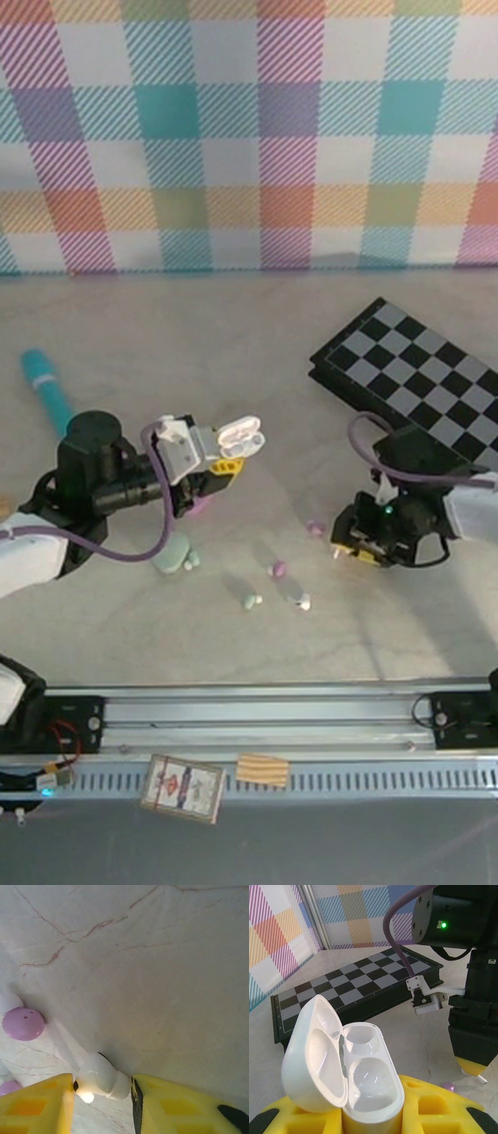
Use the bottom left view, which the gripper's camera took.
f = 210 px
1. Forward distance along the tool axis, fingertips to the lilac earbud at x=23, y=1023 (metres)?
0.014 m ahead.
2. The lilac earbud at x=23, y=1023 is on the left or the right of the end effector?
It's left for the lilac earbud at x=23, y=1023.
